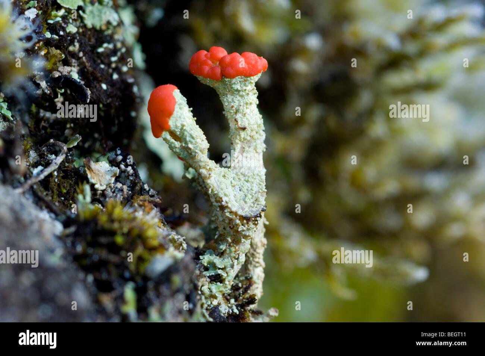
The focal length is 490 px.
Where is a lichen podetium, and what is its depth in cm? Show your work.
Position in the image: (222, 181)
Edge pixels: (213, 47), (234, 309)
Size in pixels = √((234 − 213)² + (309 − 47)²) = 263 px
Real size ≈ 2.0 cm
Depth = focal length × real size ÷ size in pixels = 490 × 2.0 ÷ 263 = 3.7 cm
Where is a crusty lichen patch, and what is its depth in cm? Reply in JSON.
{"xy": [100, 173], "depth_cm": 3.7}
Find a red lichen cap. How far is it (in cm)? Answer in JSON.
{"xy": [226, 63], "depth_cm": 3.6}
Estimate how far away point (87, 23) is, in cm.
4.2
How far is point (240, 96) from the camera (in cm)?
3.8
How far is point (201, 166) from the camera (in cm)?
3.7
